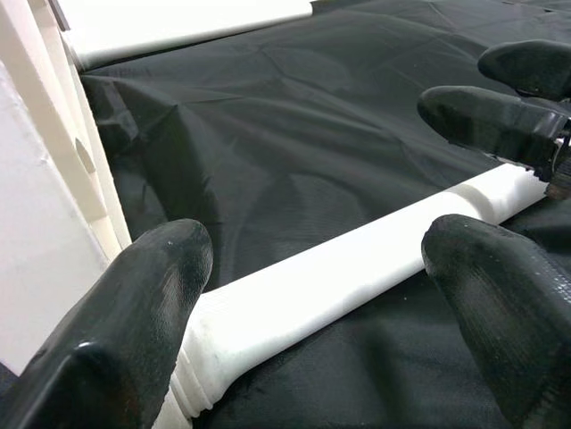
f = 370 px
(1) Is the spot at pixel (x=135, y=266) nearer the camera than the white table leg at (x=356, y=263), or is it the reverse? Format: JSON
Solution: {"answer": "spot at pixel (x=135, y=266)"}
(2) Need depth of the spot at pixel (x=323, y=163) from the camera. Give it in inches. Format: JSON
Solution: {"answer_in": 11.3}
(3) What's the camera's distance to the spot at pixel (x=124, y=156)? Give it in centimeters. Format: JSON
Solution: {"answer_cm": 31.2}
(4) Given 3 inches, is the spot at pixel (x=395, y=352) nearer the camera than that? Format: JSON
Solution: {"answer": false}
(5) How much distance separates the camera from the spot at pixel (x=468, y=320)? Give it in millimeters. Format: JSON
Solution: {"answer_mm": 79}
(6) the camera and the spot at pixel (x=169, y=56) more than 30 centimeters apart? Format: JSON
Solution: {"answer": true}
